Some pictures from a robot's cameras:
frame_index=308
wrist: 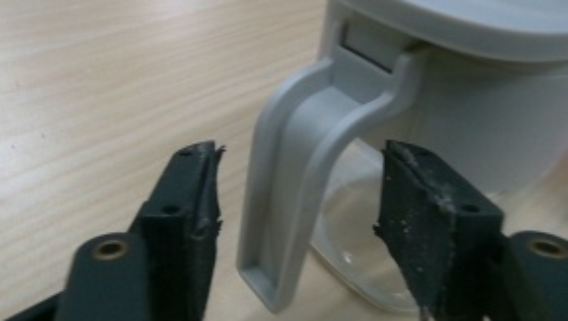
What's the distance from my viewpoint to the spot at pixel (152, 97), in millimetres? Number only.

248

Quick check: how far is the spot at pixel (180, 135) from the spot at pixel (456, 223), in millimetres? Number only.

176

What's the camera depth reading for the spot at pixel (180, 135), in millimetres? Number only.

225

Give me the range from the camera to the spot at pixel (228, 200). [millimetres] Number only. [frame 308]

194

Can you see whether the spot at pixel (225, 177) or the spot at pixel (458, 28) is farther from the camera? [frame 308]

spot at pixel (225, 177)

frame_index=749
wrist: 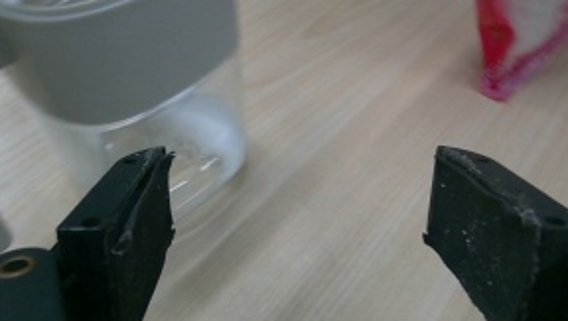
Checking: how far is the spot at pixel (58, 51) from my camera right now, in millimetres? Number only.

103

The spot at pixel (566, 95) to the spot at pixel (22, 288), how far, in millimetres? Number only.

267

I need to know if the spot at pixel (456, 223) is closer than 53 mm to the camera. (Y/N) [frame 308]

N

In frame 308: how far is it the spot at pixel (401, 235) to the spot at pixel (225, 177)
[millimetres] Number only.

124

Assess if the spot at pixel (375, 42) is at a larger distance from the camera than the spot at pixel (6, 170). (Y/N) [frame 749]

Y

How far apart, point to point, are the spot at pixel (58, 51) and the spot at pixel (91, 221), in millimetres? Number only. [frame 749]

55

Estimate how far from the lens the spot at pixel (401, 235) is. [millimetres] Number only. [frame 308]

92

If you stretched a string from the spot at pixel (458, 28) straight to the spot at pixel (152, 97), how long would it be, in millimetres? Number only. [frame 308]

201

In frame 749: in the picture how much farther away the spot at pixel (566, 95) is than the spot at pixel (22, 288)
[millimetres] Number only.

177

